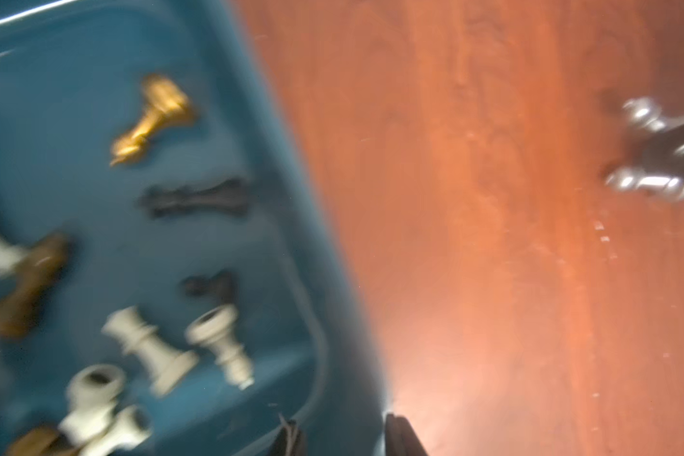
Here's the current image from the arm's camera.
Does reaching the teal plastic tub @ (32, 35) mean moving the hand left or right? left
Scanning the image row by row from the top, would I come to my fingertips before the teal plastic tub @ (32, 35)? No.
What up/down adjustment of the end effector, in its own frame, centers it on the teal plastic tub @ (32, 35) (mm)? 101mm up.
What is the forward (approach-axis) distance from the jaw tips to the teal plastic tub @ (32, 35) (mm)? 110mm.
